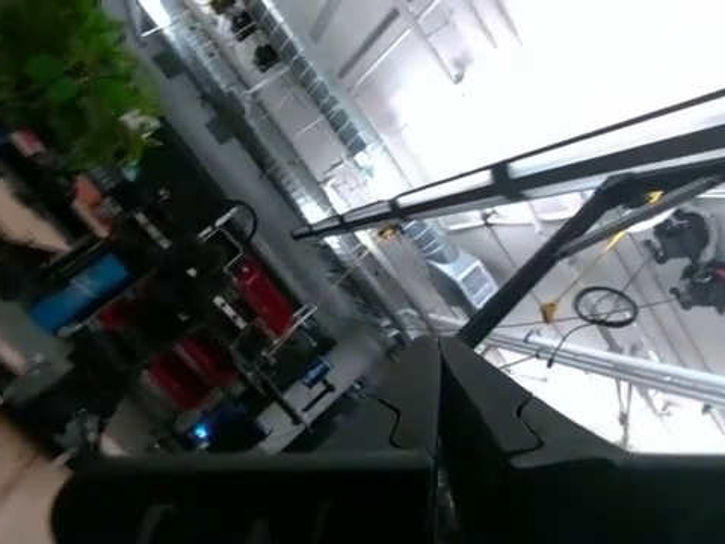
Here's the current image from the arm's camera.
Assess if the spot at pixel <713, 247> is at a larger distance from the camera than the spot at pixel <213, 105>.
No.

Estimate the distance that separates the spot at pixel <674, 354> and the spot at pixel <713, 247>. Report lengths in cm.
Approximately 106 cm.

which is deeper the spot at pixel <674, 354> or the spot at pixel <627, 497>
That's the spot at pixel <674, 354>.

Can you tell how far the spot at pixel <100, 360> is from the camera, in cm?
Roughly 68 cm.

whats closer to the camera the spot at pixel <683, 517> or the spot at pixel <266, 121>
The spot at pixel <683, 517> is closest.

